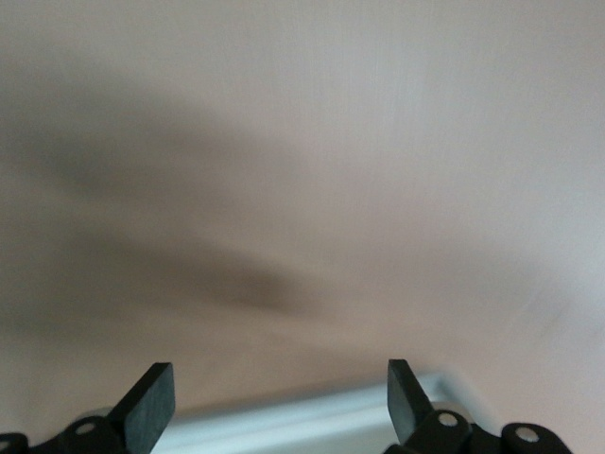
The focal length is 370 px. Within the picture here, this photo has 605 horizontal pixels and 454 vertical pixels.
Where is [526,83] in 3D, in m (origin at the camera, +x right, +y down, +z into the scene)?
(0.119, -0.080, 0.196)

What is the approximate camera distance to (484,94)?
0.20m

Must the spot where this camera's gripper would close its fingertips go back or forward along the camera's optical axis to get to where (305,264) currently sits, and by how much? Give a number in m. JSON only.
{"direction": "forward", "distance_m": 0.049}

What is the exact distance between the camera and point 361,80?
184mm

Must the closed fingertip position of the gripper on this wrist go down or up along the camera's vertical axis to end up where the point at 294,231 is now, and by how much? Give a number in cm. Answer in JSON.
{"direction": "up", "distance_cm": 6.2}

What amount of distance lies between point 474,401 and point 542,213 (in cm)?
14.4

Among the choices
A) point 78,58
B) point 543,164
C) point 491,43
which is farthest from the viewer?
point 543,164

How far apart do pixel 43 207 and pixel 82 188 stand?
0.02 meters

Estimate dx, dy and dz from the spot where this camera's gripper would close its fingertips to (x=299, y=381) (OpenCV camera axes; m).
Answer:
(0.006, 0.037, 0.076)

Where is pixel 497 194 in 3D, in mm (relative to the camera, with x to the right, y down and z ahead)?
(114, -22, 215)

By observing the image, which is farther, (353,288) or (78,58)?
(353,288)

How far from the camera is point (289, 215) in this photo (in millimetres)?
202

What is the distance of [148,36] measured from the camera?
0.17 metres

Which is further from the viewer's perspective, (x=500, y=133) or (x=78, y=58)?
(x=500, y=133)

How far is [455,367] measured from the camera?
25.4cm

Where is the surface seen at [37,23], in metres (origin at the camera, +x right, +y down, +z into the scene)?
(-0.116, -0.090, 0.158)

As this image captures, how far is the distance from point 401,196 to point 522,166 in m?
0.07

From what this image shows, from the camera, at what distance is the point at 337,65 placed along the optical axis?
7.10 inches

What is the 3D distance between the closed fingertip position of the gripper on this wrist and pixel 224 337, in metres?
0.07

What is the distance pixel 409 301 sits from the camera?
23.1cm

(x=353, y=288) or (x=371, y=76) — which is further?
(x=353, y=288)

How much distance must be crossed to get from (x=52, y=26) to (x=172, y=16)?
0.05m

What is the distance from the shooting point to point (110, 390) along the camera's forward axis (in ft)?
0.73

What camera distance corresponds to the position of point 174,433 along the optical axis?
22.1cm

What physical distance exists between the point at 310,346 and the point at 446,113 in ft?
0.52

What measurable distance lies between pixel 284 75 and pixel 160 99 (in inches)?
2.39

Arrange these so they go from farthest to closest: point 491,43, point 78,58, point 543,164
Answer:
point 543,164 > point 491,43 > point 78,58
